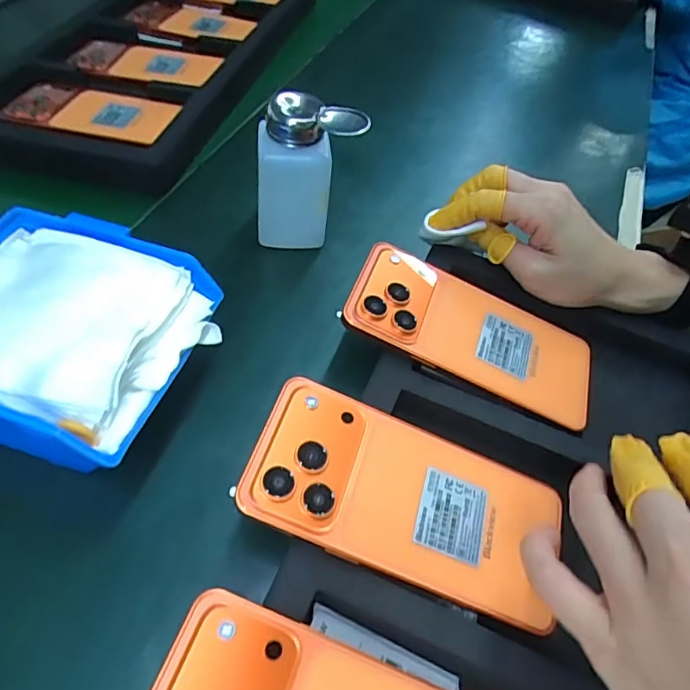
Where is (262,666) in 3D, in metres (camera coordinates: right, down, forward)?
(-0.033, 0.127, 0.201)

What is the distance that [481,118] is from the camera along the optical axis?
2.046ft

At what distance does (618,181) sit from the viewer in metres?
1.01

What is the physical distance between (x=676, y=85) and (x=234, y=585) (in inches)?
40.10

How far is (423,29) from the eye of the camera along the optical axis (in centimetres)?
64.7

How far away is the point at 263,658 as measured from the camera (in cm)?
20.3

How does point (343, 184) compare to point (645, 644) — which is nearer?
point (645, 644)

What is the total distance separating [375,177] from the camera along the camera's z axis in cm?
46.6

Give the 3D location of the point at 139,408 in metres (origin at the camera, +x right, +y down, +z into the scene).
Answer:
(-0.105, 0.033, 0.260)

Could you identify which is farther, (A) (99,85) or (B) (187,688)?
(A) (99,85)

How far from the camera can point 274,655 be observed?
20.4cm

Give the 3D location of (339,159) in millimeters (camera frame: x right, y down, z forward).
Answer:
(-5, -165, 453)

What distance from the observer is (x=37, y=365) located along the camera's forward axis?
242 mm

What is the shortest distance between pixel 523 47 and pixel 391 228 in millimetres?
409

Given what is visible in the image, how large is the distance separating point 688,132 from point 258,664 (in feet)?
3.55

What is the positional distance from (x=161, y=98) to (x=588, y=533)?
49.4 centimetres

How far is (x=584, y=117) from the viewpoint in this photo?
84.9 cm

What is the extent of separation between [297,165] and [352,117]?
4.7 centimetres

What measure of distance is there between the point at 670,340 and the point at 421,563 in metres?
0.24

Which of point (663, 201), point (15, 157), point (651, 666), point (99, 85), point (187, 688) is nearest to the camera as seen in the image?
point (651, 666)

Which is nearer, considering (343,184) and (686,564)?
(686,564)

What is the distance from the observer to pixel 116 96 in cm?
47.6

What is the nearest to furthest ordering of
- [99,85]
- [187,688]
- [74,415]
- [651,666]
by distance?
[651,666]
[187,688]
[74,415]
[99,85]
